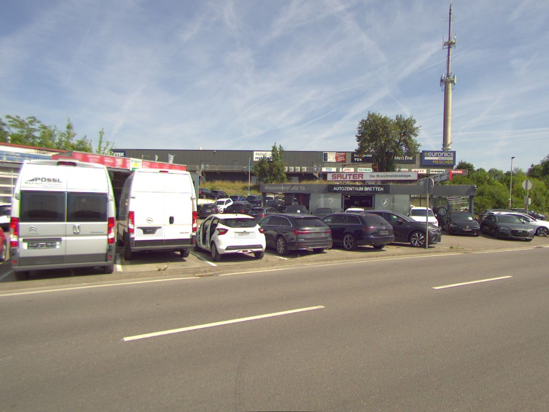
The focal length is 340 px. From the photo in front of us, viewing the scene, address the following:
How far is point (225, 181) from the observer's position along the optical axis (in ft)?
231

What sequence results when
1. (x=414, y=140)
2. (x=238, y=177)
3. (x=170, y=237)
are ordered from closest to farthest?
(x=170, y=237), (x=414, y=140), (x=238, y=177)

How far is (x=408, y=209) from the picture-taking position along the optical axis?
2345 cm

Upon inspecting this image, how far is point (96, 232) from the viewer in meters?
8.01

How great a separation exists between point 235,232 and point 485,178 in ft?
188

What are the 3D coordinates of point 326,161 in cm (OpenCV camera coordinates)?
(1158, -951, 7453)

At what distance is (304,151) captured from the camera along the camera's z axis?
246 ft

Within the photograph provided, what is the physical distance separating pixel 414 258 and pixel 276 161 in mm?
53757

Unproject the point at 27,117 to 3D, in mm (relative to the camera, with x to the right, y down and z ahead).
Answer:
(-28114, -9635, 39383)

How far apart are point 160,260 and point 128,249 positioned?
1200 mm

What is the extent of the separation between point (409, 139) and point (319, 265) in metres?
52.9

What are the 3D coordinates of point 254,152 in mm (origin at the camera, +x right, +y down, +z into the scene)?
(-4531, -11595, 76130)

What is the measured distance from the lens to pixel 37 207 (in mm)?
9042

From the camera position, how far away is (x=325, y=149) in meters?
74.6

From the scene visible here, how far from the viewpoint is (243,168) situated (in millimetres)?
74679

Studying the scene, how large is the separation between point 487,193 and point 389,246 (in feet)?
154

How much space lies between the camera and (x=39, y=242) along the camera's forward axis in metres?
7.51

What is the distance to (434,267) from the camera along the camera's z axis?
9.23 m

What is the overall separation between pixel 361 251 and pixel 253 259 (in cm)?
408

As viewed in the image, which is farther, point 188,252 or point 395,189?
point 395,189

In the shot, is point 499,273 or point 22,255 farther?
point 499,273

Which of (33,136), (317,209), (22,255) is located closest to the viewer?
(22,255)

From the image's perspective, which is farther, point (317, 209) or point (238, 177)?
point (238, 177)
